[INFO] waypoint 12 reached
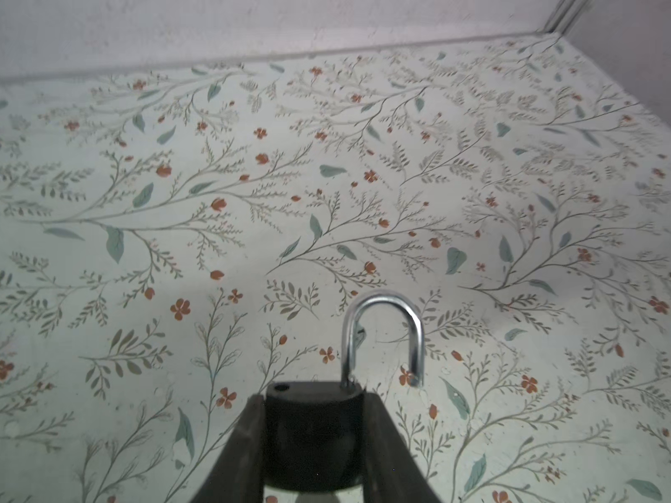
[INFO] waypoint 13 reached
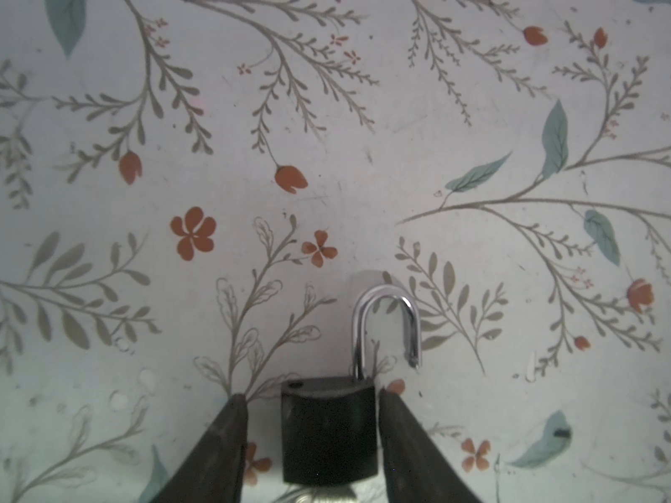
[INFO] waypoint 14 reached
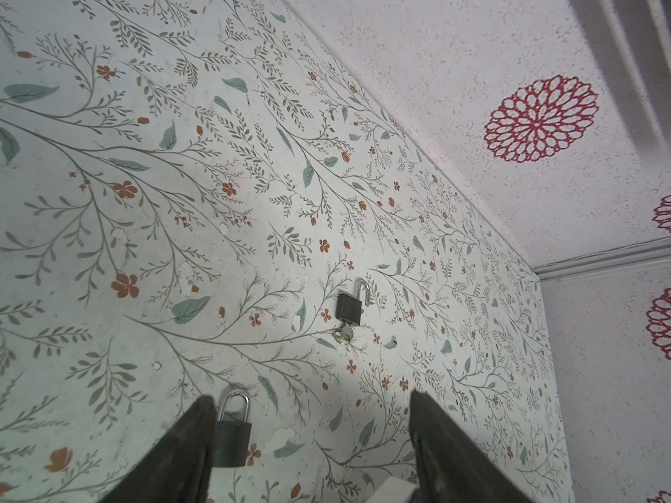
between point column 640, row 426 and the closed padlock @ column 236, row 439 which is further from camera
point column 640, row 426

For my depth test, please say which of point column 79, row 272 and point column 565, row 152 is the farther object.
point column 565, row 152

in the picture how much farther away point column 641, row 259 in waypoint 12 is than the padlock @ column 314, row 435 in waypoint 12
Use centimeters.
24.7

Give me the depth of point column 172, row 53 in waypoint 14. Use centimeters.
28.5

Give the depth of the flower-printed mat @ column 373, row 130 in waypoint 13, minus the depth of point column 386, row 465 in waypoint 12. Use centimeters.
4.1

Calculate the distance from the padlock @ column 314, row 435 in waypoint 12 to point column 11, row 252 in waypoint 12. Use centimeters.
32.1

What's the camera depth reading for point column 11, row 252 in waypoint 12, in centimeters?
23.1

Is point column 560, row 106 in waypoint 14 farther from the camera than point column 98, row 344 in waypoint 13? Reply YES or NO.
YES.

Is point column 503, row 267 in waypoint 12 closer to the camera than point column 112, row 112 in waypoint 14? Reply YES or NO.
NO.

